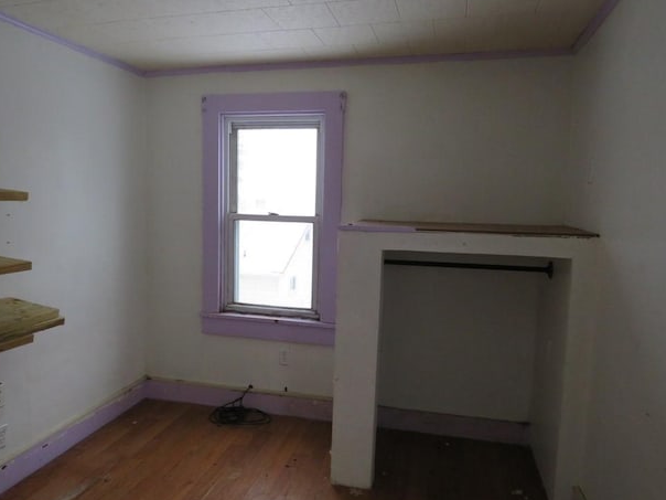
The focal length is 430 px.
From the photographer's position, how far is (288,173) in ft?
9.23

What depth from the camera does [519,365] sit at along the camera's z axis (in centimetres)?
254

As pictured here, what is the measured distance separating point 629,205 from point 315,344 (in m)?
1.89

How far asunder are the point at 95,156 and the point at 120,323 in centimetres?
108

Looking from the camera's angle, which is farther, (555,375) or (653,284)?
(555,375)

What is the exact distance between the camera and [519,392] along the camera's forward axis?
255 centimetres

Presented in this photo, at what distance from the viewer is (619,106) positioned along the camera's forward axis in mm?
1669

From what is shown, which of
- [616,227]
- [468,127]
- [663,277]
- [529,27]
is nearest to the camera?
[663,277]

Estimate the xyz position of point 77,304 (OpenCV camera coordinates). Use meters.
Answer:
(-1.47, 0.31, 2.48)

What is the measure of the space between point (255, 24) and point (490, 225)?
1.56 m

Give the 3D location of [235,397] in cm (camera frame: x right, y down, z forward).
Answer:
(-67, 101, 295)

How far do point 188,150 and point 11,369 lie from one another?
159 centimetres

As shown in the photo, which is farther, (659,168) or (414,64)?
(414,64)

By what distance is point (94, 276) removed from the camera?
2.59 metres

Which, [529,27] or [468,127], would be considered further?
[468,127]

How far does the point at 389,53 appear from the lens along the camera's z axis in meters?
2.46

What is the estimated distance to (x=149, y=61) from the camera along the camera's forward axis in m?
2.67

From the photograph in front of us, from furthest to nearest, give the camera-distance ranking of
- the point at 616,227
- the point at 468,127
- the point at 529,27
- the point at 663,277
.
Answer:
the point at 468,127
the point at 529,27
the point at 616,227
the point at 663,277

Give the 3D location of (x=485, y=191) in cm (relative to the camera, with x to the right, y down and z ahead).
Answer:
(88, -34, 248)

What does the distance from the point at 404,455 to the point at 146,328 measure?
1944 millimetres

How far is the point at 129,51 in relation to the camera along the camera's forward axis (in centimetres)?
249

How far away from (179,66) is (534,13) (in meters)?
2.09

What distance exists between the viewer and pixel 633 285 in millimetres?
1479
